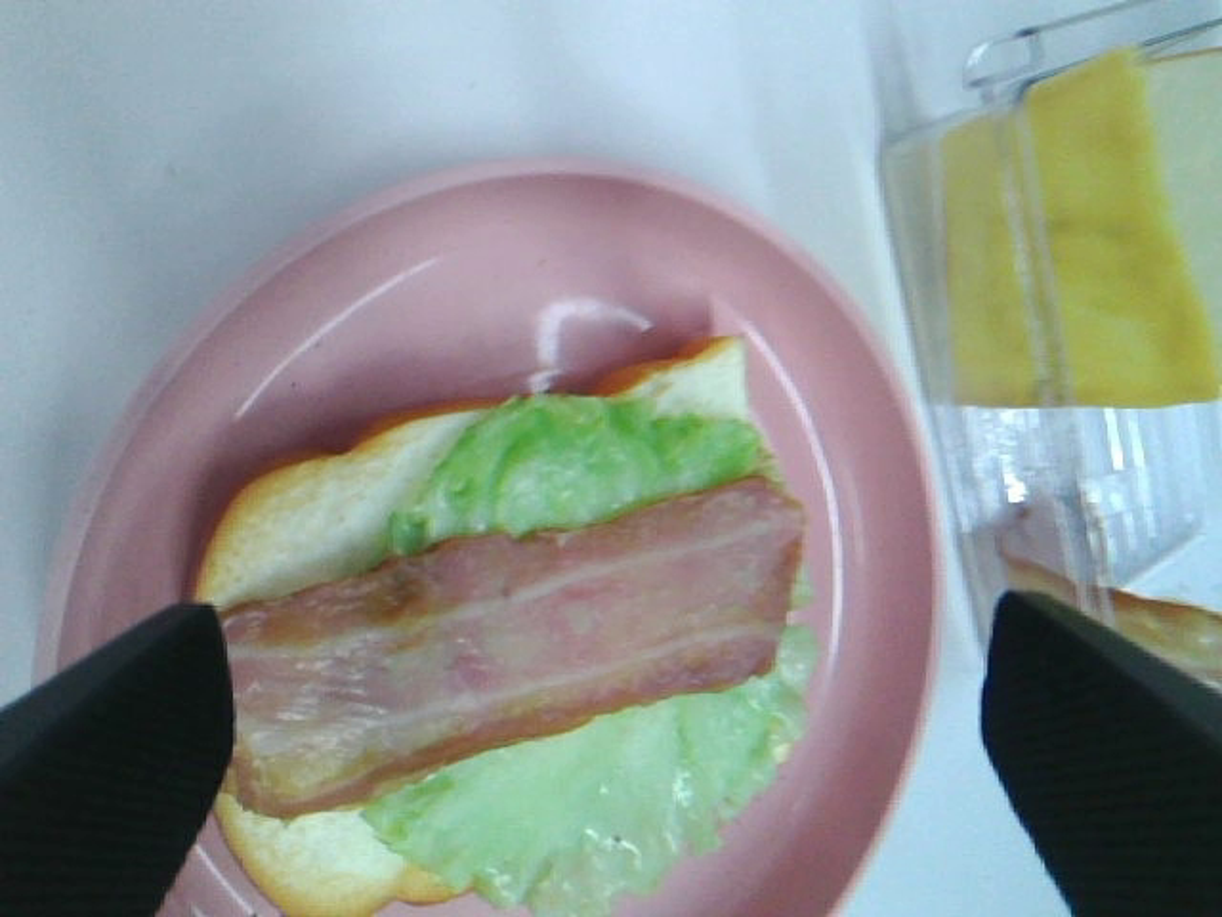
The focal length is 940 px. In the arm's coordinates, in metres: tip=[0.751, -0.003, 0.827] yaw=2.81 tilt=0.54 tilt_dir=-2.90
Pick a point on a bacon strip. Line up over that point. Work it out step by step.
Bacon strip: at (485, 640)
Where the gripper would land: (427, 545)
Gap right in the image ≈ 0.013 m
Gap up in the image ≈ -0.021 m
Image right, in the arm's axes = (cos(yaw), sin(yaw)) = (cos(2.81), sin(2.81)) = (-0.946, 0.326)
Image up, in the arm's axes = (-sin(yaw), cos(yaw)) = (-0.326, -0.946)
Move = gap right * image right + gap up * image up = 0.013 * (-0.946, 0.326) + (-0.021) * (-0.326, -0.946) = (-0.005, 0.024) m
New position = tip + move = (0.751, -0.003) + (-0.005, 0.024) = (0.746, 0.021) m
Length of the move = sqrt((-0.005)^2 + 0.024^2) = 0.025 m
Already lined up (within 0.02 m)? 0.025 >= 0.02, so no
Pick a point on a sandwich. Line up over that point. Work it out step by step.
Sandwich: at (524, 660)
Where the gripper would land: (427, 545)
Gap right in the image ≈ 0.021 m
Gap up in the image ≈ -0.025 m
Image right, in the arm's axes = (cos(yaw), sin(yaw)) = (cos(2.81), sin(2.81)) = (-0.946, 0.326)
Image up, in the arm's axes = (-sin(yaw), cos(yaw)) = (-0.326, -0.946)
Move = gap right * image right + gap up * image up = 0.021 * (-0.946, 0.326) + (-0.025) * (-0.326, -0.946) = (-0.012, 0.030) m
New position = tip + move = (0.751, -0.003) + (-0.012, 0.030) = (0.739, 0.027) m
Length of the move = sqrt((-0.012)^2 + 0.030^2) = 0.032 m
Already lined up (within 0.02 m)? 0.032 >= 0.02, so no
